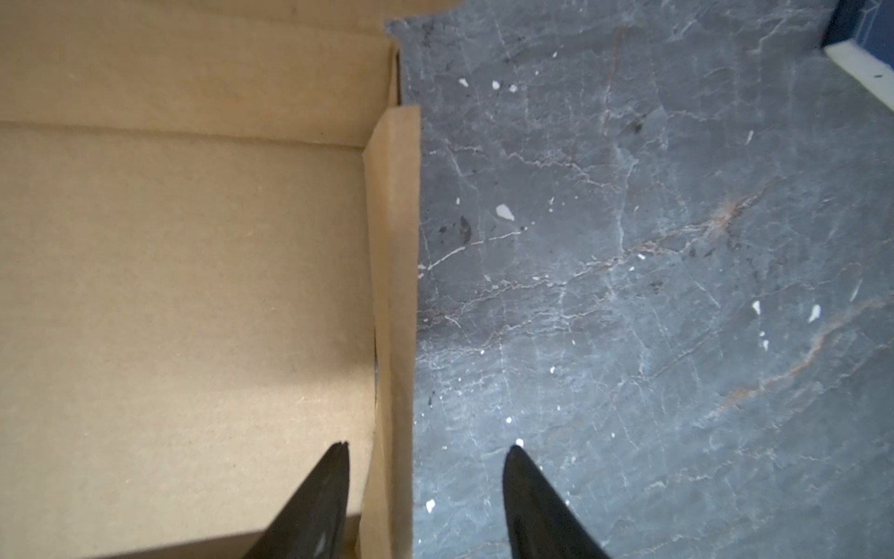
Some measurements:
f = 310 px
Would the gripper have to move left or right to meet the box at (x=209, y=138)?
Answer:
left
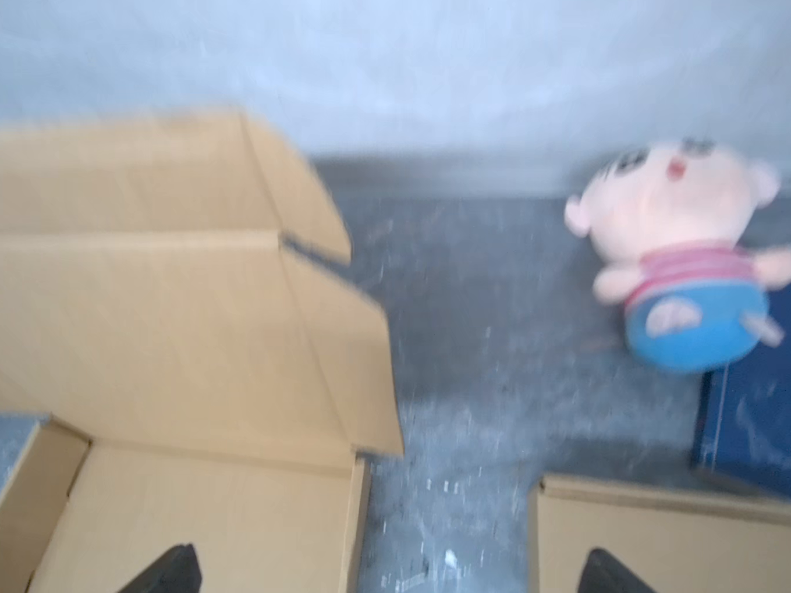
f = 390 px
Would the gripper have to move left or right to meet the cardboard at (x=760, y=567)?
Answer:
right
